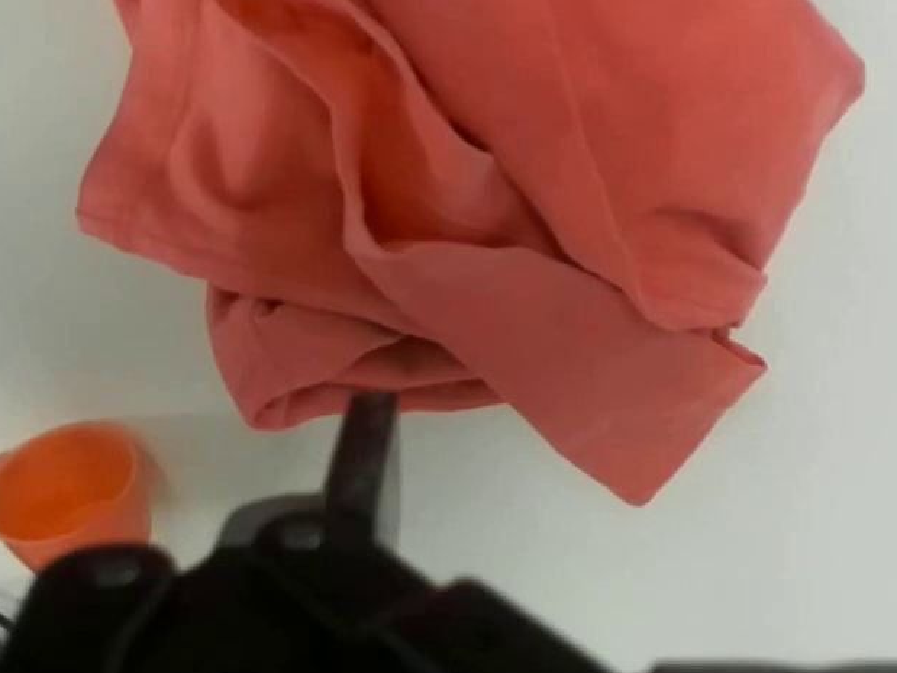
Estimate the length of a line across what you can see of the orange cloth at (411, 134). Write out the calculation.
True size ≈ 19.0 cm
Edge pixels: (107, 134), (823, 134)
Apparent size = 823 − 107 = 716 px
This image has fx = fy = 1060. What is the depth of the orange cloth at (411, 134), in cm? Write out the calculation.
Distance from the camera = focal length × true size ÷ apparent size = 1060 × 19.0 ÷ 716 = 28.1 cm
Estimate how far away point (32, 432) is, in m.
0.44
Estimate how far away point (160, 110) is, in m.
0.28
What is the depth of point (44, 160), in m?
0.38
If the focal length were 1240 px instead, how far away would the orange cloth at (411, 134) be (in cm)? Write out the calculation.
Distance from the camera = focal length × true size ÷ apparent size = 1240 × 19.0 ÷ 716 = 32.9 cm
